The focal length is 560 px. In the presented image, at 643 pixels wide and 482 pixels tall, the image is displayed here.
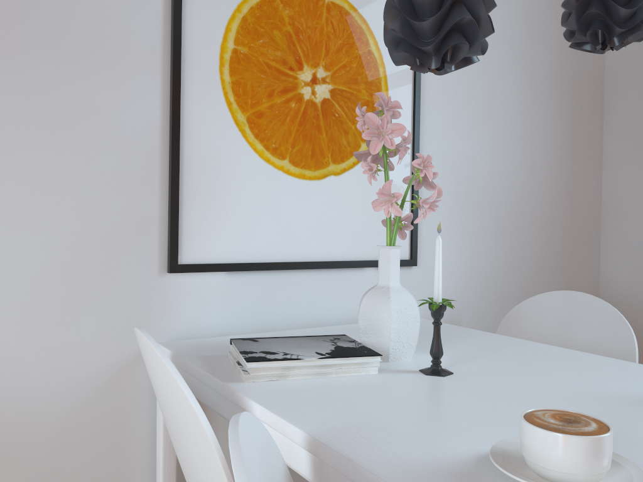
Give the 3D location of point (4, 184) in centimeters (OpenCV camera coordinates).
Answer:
(-63, -10, 116)

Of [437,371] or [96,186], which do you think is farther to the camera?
[96,186]

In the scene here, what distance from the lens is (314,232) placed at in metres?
1.56

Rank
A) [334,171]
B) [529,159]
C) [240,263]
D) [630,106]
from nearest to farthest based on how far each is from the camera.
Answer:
[240,263] → [334,171] → [529,159] → [630,106]

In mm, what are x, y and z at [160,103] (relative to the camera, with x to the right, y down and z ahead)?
(-345, -314, 1329)

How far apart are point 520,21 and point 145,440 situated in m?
1.86

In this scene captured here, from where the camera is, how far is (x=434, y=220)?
71.4 inches

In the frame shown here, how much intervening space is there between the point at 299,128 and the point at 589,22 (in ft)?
2.39

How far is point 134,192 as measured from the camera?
130 cm

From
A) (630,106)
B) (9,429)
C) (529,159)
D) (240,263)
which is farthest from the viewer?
(630,106)

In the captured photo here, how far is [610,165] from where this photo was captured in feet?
7.52

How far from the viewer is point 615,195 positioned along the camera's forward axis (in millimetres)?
2272

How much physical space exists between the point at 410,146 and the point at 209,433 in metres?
1.19

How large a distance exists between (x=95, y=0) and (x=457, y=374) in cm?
112

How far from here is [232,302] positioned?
1.44 metres

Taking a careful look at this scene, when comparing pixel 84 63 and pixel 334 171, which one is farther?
pixel 334 171

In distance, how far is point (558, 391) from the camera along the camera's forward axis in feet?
3.15

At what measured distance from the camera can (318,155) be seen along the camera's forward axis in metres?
1.56

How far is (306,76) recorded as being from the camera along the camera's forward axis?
153 centimetres

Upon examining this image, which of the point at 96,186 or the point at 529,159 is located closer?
the point at 96,186

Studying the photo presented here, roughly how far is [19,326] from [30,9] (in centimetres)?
67

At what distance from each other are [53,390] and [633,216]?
2.15 m

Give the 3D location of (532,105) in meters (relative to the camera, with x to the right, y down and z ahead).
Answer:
(0.84, -0.48, 2.07)
